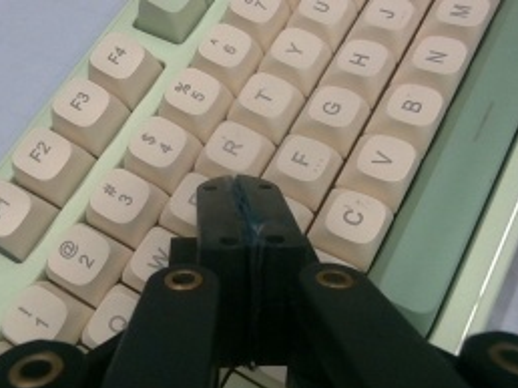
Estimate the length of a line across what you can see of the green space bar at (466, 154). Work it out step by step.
Real span ~ 1.8 cm
Edges: (433, 139), (499, 169)
Span in the image = sqrt((499 - 433)**2 + (169 - 139)**2) = 72 px
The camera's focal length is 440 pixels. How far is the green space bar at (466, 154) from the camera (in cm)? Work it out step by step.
Distance from the camera = focal length * real span / span in the image = 440 * 1.8 / 72 = 11.0 cm
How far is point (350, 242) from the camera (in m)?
0.11
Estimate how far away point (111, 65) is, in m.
0.13
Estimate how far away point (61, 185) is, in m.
0.12
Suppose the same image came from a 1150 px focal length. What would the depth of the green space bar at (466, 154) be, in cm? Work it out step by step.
Distance from the camera = focal length * real span / span in the image = 1150 * 1.8 / 72 = 28.8 cm
